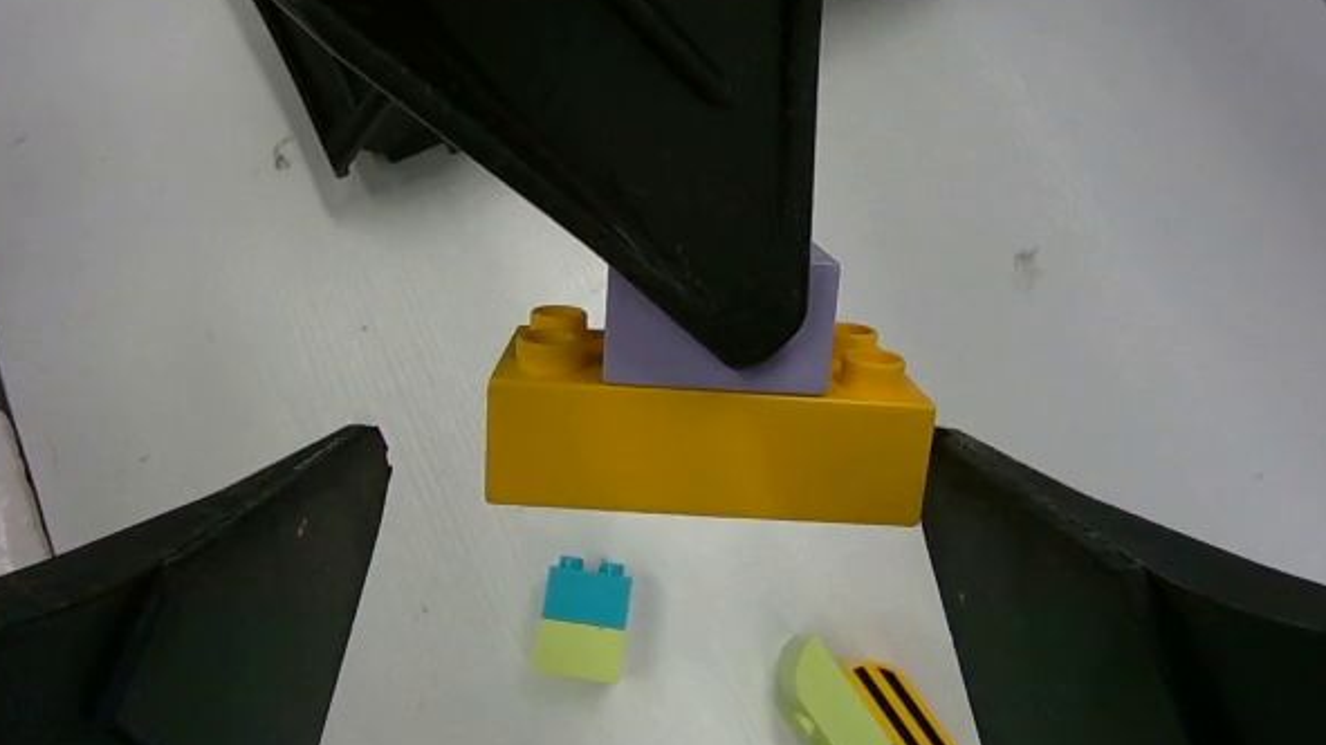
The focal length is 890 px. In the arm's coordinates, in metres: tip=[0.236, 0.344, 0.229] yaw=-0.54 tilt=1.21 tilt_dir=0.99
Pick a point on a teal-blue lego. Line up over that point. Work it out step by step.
Teal-blue lego: at (579, 595)
Where the gripper would land: (645, 445)
Gap right in the picture: about -0.007 m
Gap up in the picture: about -0.014 m
Picture right, in the arm's axes = (cos(yaw), sin(yaw)) = (cos(-0.54), sin(-0.54)) = (0.858, -0.514)
Picture up, in the arm's axes = (-sin(yaw), cos(yaw)) = (0.514, 0.858)
Move = gap right * picture right + gap up * picture up = -0.007 * (0.858, -0.514) + (-0.014) * (0.514, 0.858) = (-0.013, -0.008) m
Target = tip + move = (0.236, 0.344) + (-0.013, -0.008) = (0.223, 0.336) m
Distance to move = sqrt((-0.013)^2 + (-0.008)^2) = 0.015 m
Lined up before moving (within 0.02 m)? 0.015 < 0.02, so yes
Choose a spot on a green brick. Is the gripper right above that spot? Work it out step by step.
Green brick: at (586, 651)
Where the gripper would land: (645, 445)
Gap right in the picture: about -0.004 m
Gap up in the picture: about -0.035 m
Picture right, in the arm's axes = (cos(yaw), sin(yaw)) = (cos(-0.54), sin(-0.54)) = (0.858, -0.514)
Picture up, in the arm's axes = (-sin(yaw), cos(yaw)) = (0.514, 0.858)
Move = gap right * picture right + gap up * picture up = -0.004 * (0.858, -0.514) + (-0.035) * (0.514, 0.858) = (-0.021, -0.028) m
Target = tip + move = (0.236, 0.344) + (-0.021, -0.028) = (0.215, 0.316) m
Distance to move = sqrt((-0.021)^2 + (-0.028)^2) = 0.035 m
Lined up (within 0.02 m)? 0.035 >= 0.02, so no
